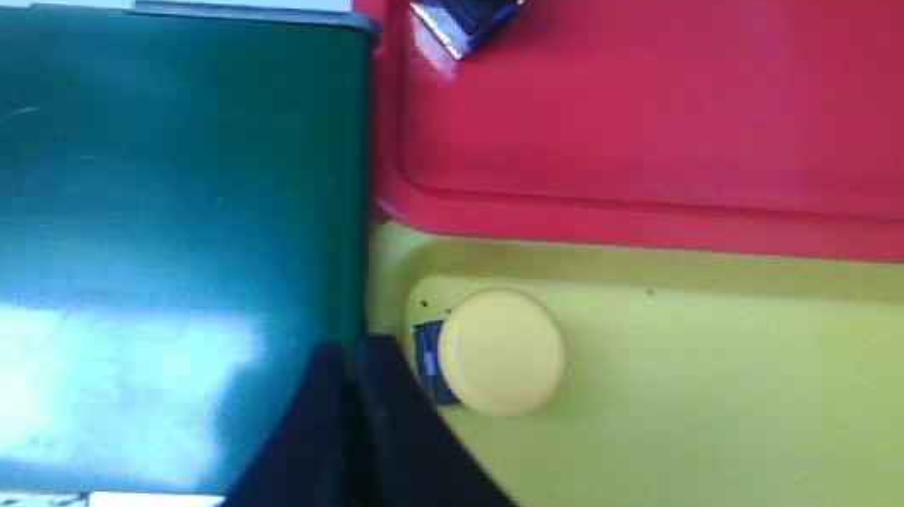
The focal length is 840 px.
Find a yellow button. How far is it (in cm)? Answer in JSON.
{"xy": [501, 346], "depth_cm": 25.0}
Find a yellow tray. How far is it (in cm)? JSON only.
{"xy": [716, 449], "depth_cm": 31.8}
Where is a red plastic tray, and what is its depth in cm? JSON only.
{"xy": [692, 86], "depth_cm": 35.5}
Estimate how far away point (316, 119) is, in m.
0.27
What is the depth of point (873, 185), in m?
0.34
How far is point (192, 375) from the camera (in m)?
0.25
